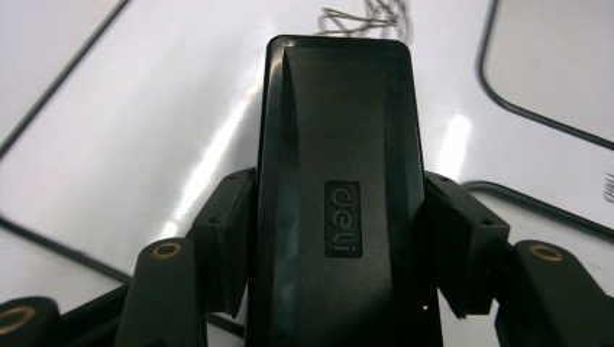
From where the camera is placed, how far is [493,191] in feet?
0.404

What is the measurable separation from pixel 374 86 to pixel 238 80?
66 mm

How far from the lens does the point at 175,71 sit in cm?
13.4

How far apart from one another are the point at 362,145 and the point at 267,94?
1.19 inches

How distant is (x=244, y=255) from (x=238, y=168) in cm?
5.2

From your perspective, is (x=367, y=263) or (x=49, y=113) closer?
(x=367, y=263)

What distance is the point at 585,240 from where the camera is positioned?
0.119 meters

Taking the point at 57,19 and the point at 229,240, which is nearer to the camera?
the point at 229,240

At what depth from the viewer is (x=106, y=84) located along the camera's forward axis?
0.427 ft

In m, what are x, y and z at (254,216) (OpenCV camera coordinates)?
(-0.014, 0.011, 0.081)

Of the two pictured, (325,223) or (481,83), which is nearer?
(325,223)

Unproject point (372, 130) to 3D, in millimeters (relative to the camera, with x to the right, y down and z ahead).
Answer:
(18, -12, 87)

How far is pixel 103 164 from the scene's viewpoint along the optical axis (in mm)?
119

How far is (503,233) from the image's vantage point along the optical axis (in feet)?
0.207

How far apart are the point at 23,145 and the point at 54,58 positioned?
43mm

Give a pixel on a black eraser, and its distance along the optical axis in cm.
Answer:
(341,195), 8.0 cm

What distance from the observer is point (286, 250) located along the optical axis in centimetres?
7.5

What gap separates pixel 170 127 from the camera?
12.5 centimetres
